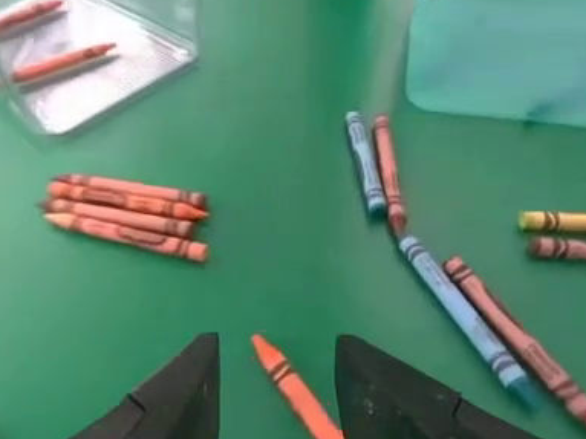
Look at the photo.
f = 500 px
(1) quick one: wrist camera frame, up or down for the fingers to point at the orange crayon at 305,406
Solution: To line up on the orange crayon at 305,406, the camera view shows the gripper should go down.
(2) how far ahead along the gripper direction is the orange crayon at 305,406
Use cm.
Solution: The approach depth from the fingertips to the orange crayon at 305,406 is about 6.2 centimetres.
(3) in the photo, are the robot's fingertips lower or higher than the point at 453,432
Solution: In the photo, the robot's fingertips appear higher than the point at 453,432.
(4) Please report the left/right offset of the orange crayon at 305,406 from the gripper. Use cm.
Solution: The left-right offset of the orange crayon at 305,406 with respect to the end effector is 1.7 centimetres right.
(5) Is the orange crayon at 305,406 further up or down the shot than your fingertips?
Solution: In the shot, the orange crayon at 305,406 appears further down.
